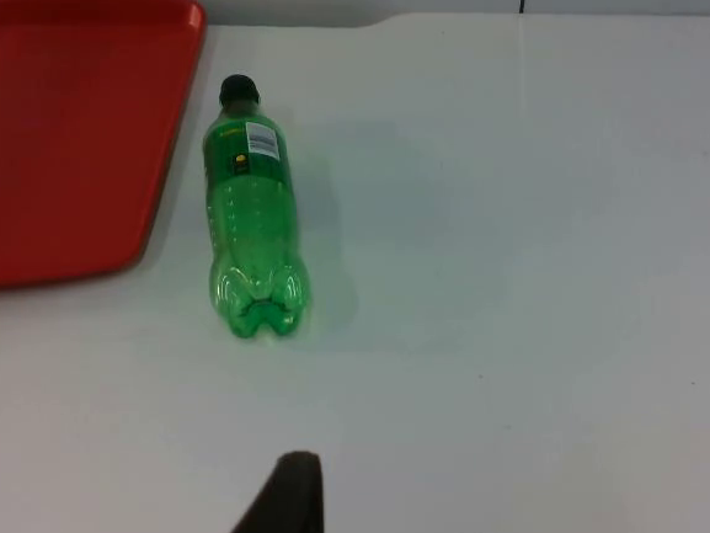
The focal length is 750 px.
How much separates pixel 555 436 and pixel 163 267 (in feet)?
0.93

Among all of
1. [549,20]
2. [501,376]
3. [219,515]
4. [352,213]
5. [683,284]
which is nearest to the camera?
[219,515]

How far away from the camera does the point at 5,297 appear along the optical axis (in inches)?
20.14

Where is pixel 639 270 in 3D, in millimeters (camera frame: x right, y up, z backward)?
(192, -3, -509)

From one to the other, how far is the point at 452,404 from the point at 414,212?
166mm

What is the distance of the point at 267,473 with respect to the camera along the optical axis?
41.8 centimetres

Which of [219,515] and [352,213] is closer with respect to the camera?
[219,515]

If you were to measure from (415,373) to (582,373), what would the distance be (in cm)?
10.1

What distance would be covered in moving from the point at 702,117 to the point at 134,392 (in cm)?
48.4

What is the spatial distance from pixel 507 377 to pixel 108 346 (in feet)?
0.83

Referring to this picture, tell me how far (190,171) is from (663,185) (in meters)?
0.36

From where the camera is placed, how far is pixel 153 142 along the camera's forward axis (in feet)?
2.01

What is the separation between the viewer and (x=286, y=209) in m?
0.50

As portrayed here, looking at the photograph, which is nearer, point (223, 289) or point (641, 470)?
point (641, 470)

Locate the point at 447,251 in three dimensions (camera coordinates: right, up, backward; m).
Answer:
(0.065, 0.010, -0.526)

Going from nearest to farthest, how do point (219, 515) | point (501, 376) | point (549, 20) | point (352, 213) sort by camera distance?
point (219, 515) → point (501, 376) → point (352, 213) → point (549, 20)

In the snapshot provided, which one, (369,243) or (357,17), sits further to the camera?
(357,17)

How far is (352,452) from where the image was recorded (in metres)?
0.42

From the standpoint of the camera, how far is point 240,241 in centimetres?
47.9

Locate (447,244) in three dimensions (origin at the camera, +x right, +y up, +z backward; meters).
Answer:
(0.065, 0.016, -0.531)

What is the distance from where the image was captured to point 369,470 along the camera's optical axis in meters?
0.42

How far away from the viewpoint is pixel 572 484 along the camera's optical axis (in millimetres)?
408

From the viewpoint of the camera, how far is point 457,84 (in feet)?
2.16
